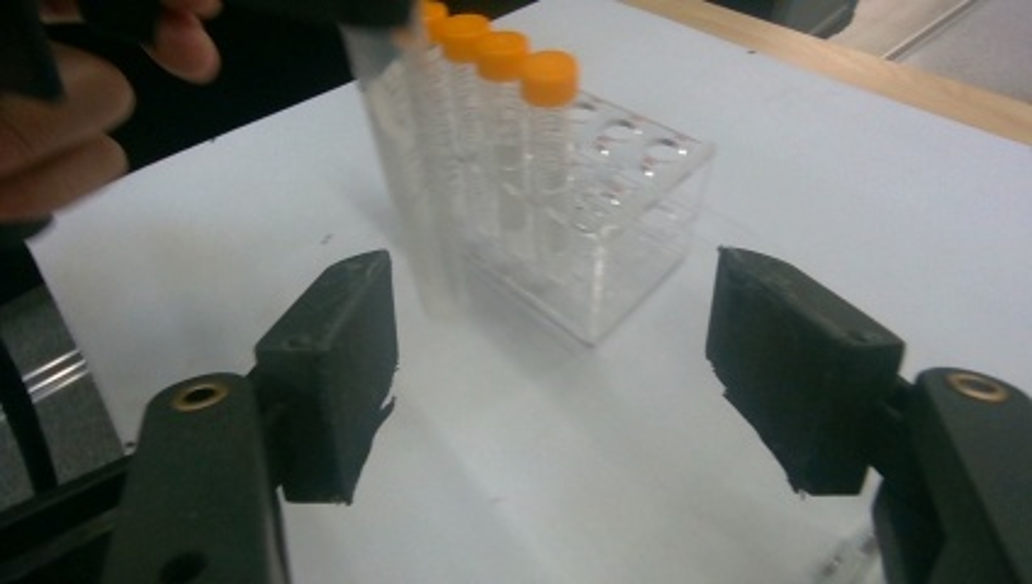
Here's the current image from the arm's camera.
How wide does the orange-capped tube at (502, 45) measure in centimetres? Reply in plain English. 1.9cm wide.
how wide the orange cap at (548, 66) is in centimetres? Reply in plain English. Looks like 1.8cm.
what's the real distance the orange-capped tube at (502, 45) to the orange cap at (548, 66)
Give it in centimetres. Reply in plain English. I get 2.5cm.
